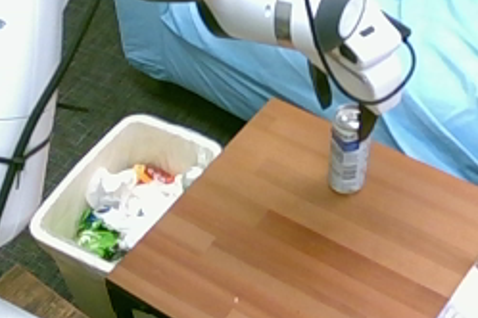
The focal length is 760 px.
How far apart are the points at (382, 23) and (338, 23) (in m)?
0.131
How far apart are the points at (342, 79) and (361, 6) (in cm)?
16.3
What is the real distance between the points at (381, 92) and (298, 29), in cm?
17.2
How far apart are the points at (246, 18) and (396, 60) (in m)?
0.207
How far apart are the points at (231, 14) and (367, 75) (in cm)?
19.0
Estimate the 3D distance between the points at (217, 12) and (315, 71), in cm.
27.1
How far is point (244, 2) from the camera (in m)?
0.829
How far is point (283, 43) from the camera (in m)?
0.841
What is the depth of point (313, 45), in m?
0.822
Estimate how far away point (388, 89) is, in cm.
93.7
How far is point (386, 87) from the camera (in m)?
0.934
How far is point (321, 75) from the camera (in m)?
1.072
